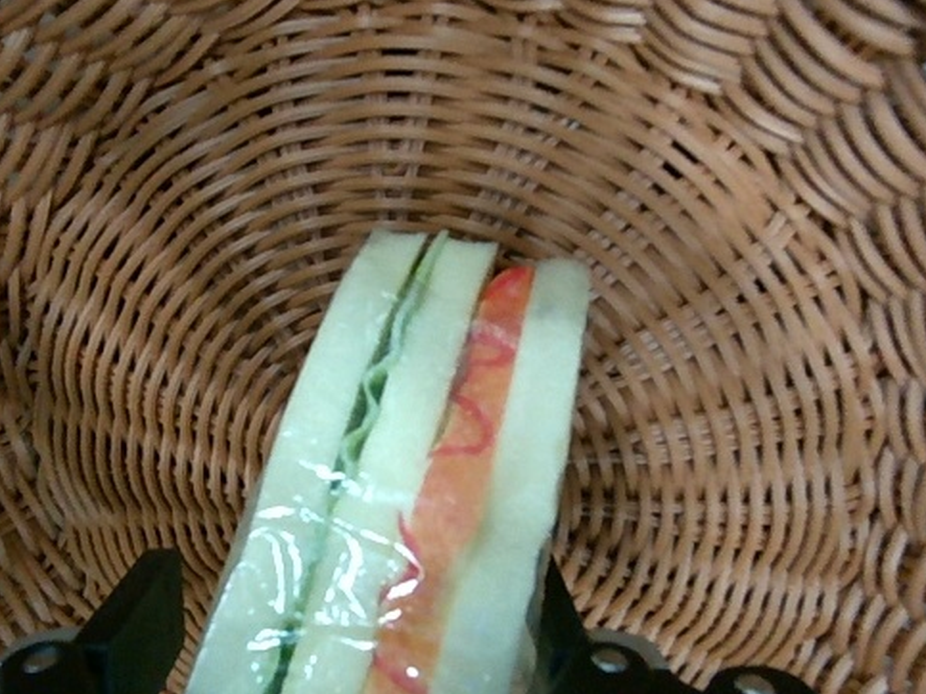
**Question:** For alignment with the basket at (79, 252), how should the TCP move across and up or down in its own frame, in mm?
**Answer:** Move the gripper 71 mm to the left and 69 mm up.

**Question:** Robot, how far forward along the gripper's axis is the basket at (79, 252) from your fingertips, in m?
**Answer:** 0.036 m.

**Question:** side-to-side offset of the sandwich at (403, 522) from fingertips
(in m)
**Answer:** Estimate: 0.011 m to the right.

